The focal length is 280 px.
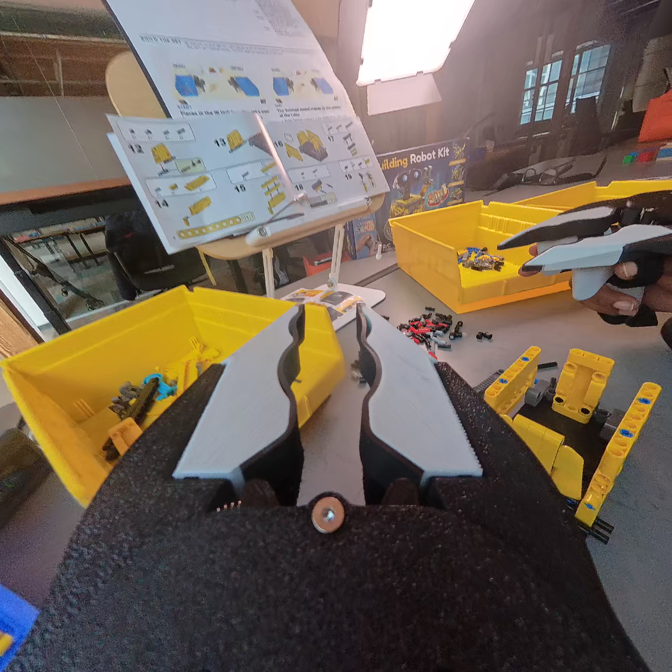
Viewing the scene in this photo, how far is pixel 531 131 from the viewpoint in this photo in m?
2.66

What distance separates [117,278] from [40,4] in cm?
247.3

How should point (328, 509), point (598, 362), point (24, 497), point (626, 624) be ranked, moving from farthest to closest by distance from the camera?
1. point (24, 497)
2. point (598, 362)
3. point (626, 624)
4. point (328, 509)

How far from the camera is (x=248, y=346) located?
0.338 feet

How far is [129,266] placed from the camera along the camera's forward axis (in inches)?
82.55

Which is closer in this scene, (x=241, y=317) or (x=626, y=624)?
(x=626, y=624)

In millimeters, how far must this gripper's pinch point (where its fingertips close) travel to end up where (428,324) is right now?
289

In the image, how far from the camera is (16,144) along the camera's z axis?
2.41 m

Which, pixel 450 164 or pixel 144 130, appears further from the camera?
pixel 450 164

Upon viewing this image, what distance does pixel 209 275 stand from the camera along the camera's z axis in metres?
2.03

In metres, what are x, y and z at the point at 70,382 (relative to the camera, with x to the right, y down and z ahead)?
(-0.319, 0.056, 0.338)

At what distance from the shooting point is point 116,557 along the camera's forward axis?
5.0 centimetres

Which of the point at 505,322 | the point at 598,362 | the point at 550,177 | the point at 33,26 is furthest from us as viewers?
the point at 33,26

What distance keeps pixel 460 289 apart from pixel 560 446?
0.872 ft

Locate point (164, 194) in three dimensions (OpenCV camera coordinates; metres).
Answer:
(-0.181, -0.150, 0.298)

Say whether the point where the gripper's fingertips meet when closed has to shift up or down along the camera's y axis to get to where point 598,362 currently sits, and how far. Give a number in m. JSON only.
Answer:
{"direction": "down", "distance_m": 0.032}

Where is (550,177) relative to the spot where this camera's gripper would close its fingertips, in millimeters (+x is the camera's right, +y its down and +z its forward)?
(644, -462, 693)

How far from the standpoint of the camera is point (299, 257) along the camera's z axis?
2.57m

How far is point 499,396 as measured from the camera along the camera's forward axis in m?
0.19

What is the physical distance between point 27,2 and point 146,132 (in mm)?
3998

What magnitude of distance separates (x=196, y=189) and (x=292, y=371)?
0.31m

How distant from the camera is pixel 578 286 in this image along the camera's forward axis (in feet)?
0.83

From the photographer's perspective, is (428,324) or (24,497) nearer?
(24,497)

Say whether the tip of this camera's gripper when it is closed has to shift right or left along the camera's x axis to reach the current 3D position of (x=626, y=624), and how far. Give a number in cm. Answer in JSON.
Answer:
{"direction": "right", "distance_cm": 14.6}

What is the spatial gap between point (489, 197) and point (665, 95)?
248.1 cm

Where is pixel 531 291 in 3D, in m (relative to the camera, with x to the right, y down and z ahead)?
(0.290, -0.066, 0.419)

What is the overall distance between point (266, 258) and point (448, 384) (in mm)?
374
